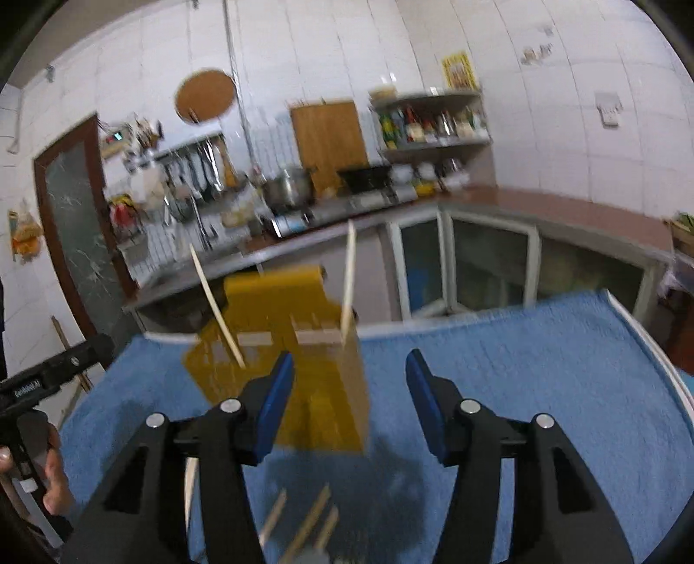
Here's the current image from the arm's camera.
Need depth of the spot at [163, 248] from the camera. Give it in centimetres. That's 126.8 cm.
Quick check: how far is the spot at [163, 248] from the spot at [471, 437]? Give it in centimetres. That's roughly 165.0 cm.
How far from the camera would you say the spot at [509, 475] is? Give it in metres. Approximately 0.156 m.
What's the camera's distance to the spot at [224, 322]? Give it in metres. 0.250 m.
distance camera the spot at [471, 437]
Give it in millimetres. About 60 mm.
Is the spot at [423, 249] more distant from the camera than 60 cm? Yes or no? Yes.
